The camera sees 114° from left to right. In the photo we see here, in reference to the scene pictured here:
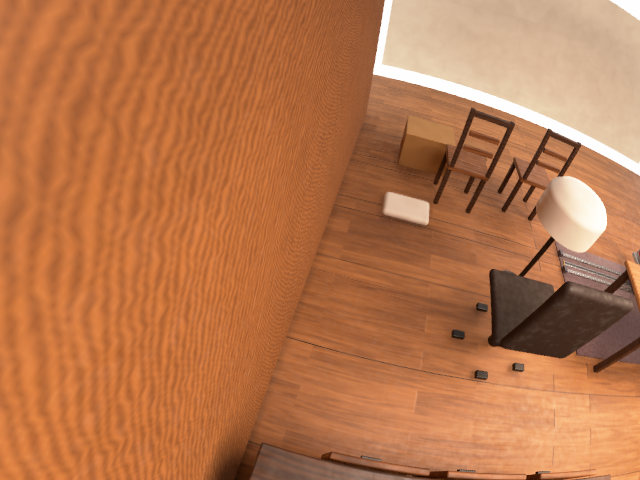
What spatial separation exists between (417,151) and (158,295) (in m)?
3.214

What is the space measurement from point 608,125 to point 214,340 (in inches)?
323.19

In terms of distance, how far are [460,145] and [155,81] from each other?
2.620 m

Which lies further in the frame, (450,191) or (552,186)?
(450,191)

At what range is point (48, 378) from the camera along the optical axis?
0.266 metres

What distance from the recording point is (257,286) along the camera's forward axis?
3.710 feet

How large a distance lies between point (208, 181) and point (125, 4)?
38.0 cm

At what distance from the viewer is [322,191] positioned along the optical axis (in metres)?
2.083

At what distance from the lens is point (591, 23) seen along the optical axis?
3473 mm

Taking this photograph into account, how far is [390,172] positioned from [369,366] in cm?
210.2

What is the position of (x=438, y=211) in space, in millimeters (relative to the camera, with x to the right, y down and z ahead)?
(1166, -281, 3007)

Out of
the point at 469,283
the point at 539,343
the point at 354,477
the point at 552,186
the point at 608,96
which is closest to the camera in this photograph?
the point at 354,477

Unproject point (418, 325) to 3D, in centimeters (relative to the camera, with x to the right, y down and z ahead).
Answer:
(71.9, 62.4, 221.4)

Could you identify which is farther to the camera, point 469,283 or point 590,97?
point 590,97

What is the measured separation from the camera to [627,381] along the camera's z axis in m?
1.819

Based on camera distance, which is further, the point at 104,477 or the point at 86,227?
the point at 104,477

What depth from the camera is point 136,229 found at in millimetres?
413

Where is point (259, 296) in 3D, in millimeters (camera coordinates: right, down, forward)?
(-229, 214, 1190)

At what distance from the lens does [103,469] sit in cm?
36.7

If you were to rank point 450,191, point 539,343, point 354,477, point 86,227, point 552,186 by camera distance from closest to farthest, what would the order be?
point 86,227
point 354,477
point 539,343
point 552,186
point 450,191

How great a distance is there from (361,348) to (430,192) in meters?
1.866

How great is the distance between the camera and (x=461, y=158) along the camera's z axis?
2781mm

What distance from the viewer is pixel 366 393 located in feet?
6.164
